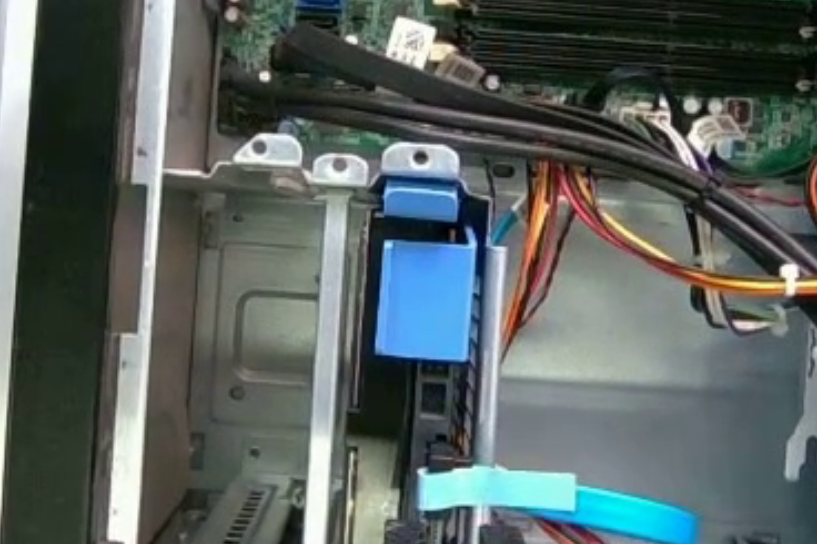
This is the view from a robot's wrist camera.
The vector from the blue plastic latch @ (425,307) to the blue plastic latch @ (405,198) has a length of 25 millimeters.
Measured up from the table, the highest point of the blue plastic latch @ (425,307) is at 158 millimeters.
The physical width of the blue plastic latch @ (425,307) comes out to 20 millimeters.
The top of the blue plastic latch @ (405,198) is 163 millimeters above the table.
